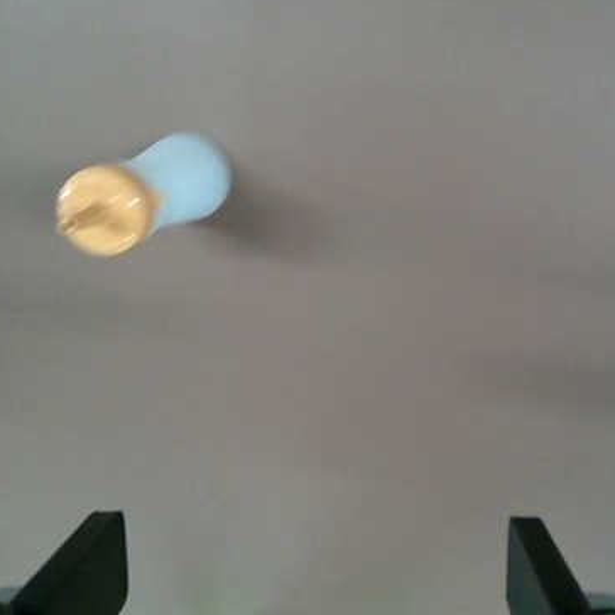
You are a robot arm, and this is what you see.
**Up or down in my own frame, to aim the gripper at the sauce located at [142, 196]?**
Go up.

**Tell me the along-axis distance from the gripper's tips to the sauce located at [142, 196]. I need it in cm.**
23.4 cm more.

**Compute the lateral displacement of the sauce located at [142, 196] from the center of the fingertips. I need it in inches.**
Estimate: 4.7 in to the left.

